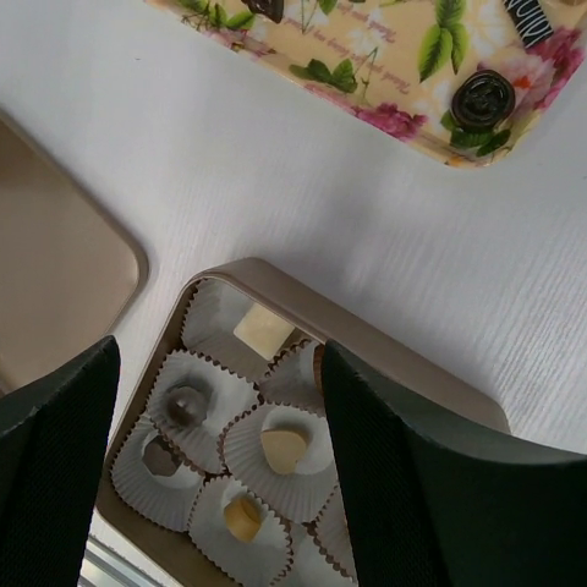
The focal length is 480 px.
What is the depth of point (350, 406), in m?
0.113
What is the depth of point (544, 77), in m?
0.213
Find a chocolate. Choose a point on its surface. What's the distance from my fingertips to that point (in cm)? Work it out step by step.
Where the fingertips would meet: pixel (218, 350), depth ≈ 14.9 cm
Chocolate: pixel (483, 100), depth ≈ 21.6 cm
Forward = object depth − fingertip depth = 21.6 − 14.9 = 6.7 cm
Right of the fingertips ≈ 11.9 cm
Down from the fingertips ≈ -10.5 cm
Distance = √(forward² + right² + down²) = √(6.7² + 11.9² + (-10.5)²) = 17.2 cm
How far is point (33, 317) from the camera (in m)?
0.370
